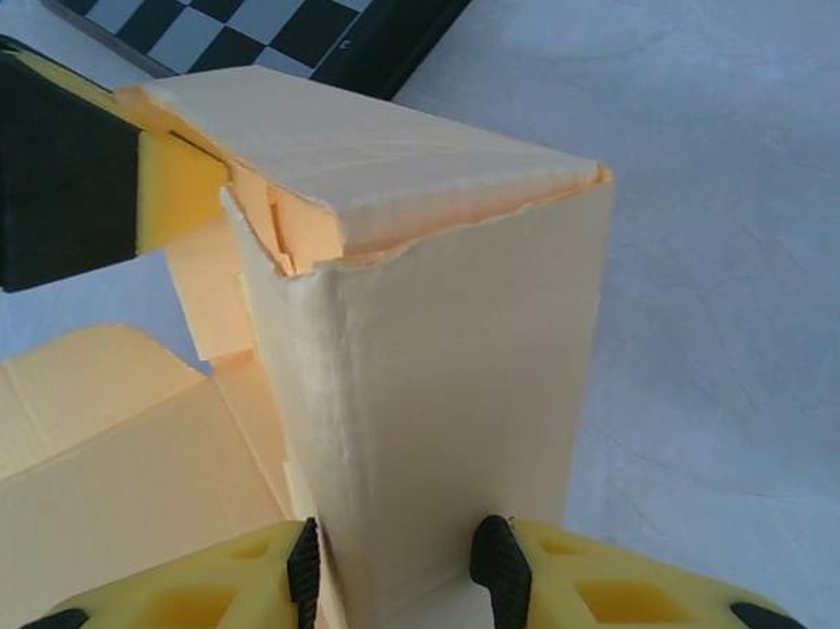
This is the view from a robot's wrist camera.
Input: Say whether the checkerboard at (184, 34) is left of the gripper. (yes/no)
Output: Yes.
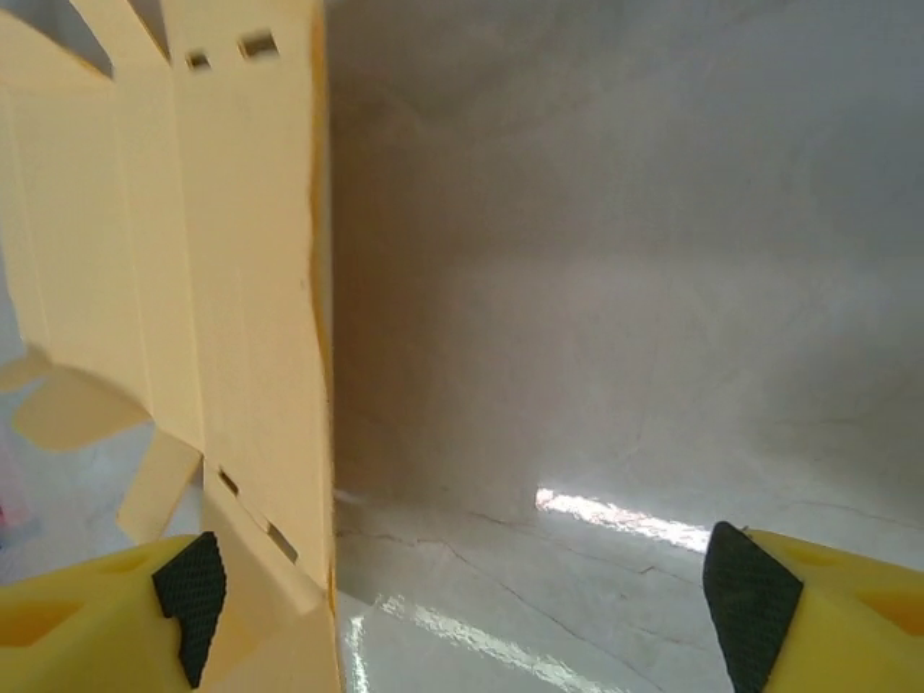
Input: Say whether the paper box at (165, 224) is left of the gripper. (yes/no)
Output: Yes.
